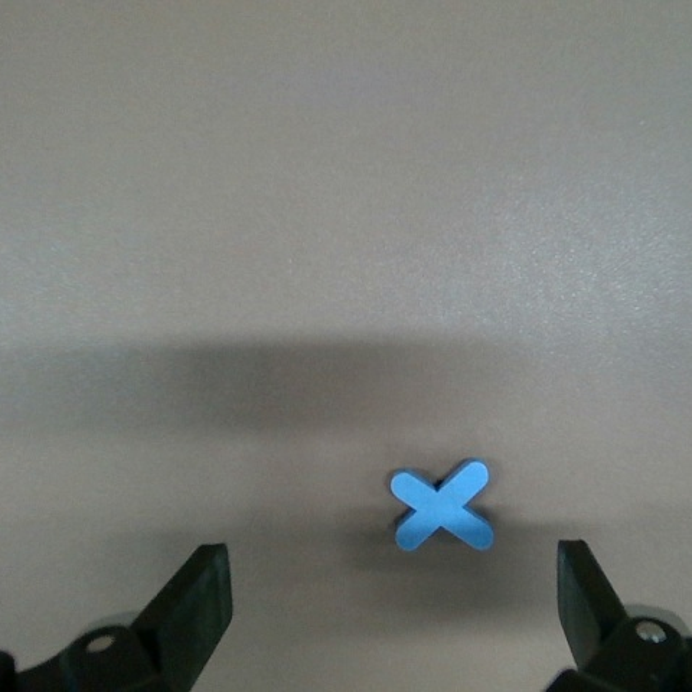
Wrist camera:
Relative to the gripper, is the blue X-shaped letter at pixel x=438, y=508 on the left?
No.
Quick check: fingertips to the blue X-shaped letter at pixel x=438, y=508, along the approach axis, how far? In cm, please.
In the pointing direction, the distance still to close between the jaws and the blue X-shaped letter at pixel x=438, y=508 is 1.6 centimetres.
